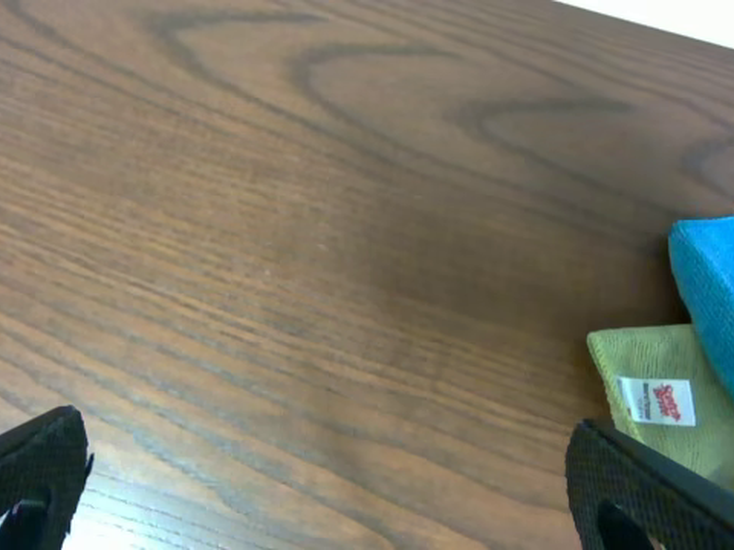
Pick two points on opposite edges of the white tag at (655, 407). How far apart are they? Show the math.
True span: about 2.0 cm
Edges: (655, 423), (657, 380)
Span in the image = sqrt((657 - 655)^2 + (423 - 380)^2) = 43 px
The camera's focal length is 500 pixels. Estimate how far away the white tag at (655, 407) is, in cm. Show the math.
Distance = focal length * true span / span in the image = 500 * 2.0 / 43 = 23.3 cm
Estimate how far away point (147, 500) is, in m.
0.235
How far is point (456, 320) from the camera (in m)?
0.263
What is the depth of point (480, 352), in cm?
25.8
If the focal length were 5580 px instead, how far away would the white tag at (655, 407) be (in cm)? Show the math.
Distance = focal length * true span / span in the image = 5580 * 2.0 / 43 = 259.5 cm
